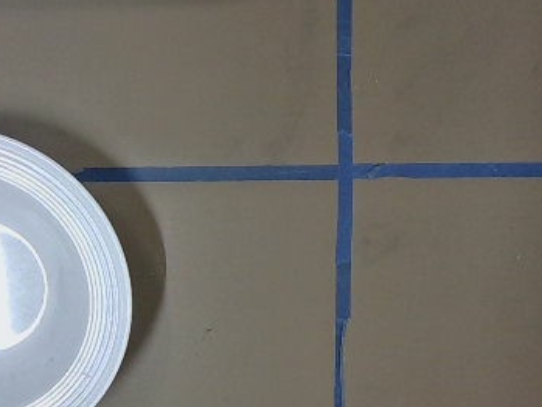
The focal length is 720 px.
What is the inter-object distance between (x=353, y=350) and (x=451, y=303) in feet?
0.245

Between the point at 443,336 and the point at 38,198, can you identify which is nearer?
the point at 38,198

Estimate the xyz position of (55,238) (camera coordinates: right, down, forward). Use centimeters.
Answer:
(-14.1, 2.3, 47.4)

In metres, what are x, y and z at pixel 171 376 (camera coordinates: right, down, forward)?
(-0.069, 0.121, 0.507)

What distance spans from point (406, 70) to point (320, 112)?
0.062m

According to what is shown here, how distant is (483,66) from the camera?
46.2 centimetres

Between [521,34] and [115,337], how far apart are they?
0.328 m

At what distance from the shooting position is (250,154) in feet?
1.563

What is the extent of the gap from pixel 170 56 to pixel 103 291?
0.158 metres

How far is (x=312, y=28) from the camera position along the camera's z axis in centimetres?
46.0

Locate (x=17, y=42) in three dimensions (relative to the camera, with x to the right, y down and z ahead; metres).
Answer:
(-0.164, -0.104, 0.467)

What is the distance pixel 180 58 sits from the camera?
0.466 m

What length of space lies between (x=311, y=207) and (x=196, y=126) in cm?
9.3

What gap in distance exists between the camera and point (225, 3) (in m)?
0.458

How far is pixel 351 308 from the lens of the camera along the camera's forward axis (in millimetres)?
494

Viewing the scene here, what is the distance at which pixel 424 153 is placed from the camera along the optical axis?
1.553ft

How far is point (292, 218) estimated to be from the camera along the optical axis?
0.484m

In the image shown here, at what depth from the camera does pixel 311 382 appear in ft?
1.656

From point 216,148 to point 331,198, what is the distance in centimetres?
8.4

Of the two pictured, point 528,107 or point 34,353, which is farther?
point 34,353

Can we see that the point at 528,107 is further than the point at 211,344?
No
